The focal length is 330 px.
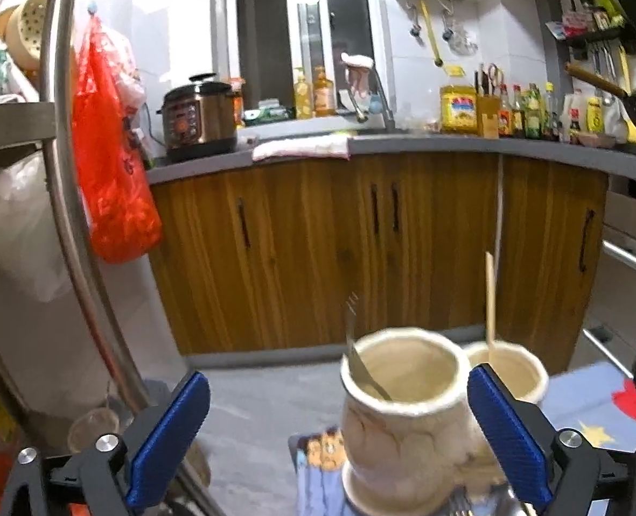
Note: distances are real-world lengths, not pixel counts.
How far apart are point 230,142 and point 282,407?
912 mm

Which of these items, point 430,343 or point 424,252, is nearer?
point 430,343

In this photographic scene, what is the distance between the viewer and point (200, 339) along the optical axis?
3.799 feet

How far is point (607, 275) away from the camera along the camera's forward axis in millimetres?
506

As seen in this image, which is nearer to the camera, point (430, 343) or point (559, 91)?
point (430, 343)

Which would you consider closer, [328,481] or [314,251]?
[328,481]

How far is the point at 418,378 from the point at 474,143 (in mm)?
896

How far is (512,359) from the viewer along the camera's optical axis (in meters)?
0.242

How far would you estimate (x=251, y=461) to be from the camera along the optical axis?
2.653 feet

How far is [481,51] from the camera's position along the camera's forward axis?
124.3cm

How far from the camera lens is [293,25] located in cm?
137.6

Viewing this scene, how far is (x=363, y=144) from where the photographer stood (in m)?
0.901

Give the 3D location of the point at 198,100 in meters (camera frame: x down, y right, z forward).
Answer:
(-0.517, -0.394, 0.955)

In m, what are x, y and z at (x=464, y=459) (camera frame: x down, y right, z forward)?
(0.148, 0.107, 0.194)

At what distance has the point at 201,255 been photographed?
1.036 meters

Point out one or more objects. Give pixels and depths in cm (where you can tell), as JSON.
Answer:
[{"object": "red plastic bag", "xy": [116, 162], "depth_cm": 67.4}, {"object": "single wooden chopstick", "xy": [490, 296]}, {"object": "cream ceramic double-cup holder", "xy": [402, 425], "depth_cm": 17.0}, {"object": "steel shelf rack", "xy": [65, 140]}, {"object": "metal fork", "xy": [358, 361], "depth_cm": 20.4}, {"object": "pressure cooker", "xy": [200, 113], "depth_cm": 96.4}]

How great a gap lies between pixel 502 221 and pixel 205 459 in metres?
1.212

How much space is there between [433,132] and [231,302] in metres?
1.044
